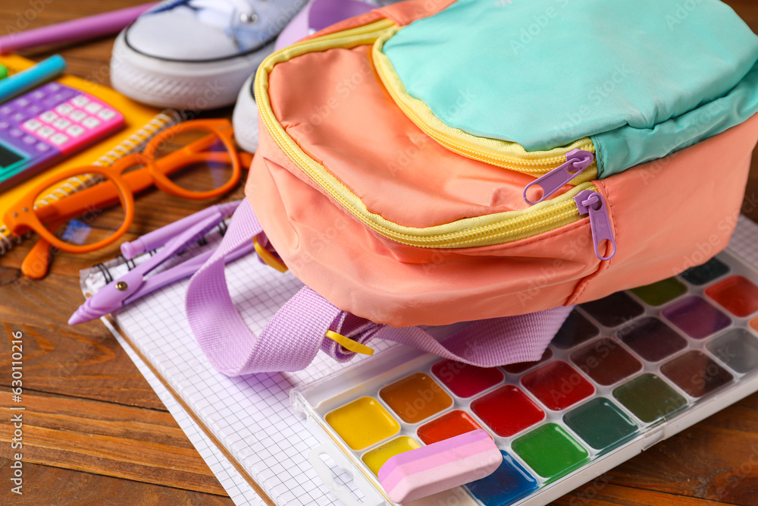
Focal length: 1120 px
In the real world, the longest dimension of the purple zipper pull @ (596, 219) is about 3 cm.
The purple zipper pull @ (596, 219) and the yellow plastic strap clip @ (349, 344) sit about 13 cm from each other.
